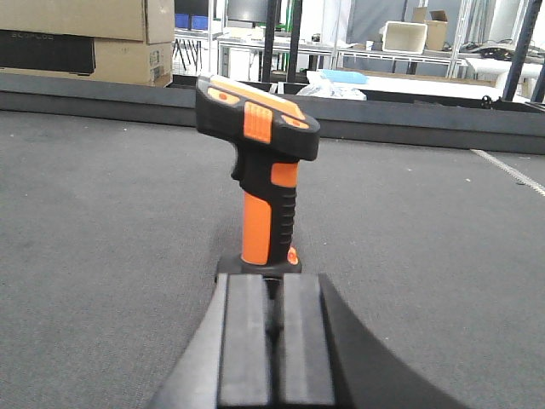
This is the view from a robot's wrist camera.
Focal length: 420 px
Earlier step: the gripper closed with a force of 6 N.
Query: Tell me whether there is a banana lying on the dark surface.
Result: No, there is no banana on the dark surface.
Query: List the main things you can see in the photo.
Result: I can see a handheld scanner-like device on a dark surface, gripper fingers, cardboard boxes, a white bin and tables in the background.
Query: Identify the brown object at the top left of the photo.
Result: It is a cardboard box.
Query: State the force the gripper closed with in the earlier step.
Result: The gripper closed with a force of 6 N.
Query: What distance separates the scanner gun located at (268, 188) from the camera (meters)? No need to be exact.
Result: 0.35
